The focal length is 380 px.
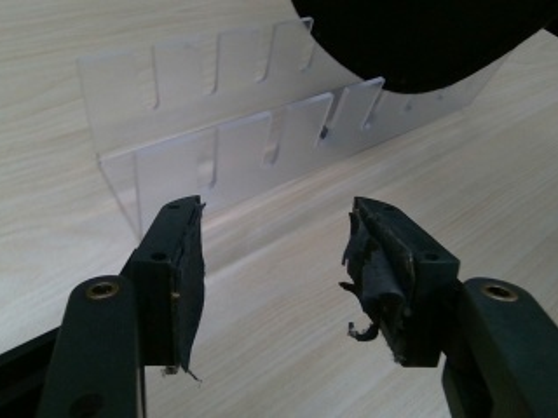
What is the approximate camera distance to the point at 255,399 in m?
0.17

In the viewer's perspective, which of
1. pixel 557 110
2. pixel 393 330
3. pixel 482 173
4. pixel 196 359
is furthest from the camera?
pixel 557 110

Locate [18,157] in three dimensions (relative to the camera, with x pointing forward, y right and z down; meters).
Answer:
(0.208, -0.153, -0.030)

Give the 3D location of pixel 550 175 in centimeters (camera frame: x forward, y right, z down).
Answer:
(31.9, 21.5, -2.7)

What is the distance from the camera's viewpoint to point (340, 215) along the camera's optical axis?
0.793 feet

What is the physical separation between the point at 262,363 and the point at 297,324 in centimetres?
2.7

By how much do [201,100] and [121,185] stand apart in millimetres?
72

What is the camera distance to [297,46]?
9.71 inches

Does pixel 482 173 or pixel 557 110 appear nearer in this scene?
pixel 482 173

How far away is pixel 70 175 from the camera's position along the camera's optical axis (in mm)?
210

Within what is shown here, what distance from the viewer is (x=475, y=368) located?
0.227 feet

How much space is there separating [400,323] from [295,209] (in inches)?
6.23

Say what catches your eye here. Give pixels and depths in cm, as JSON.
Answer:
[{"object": "rack", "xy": [225, 147], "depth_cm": 17.2}]

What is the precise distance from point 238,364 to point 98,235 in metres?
0.10

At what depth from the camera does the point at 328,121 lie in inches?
8.30

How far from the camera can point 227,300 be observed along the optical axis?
191 millimetres

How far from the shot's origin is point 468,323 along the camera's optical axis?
0.07 m

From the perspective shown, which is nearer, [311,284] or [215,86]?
[311,284]
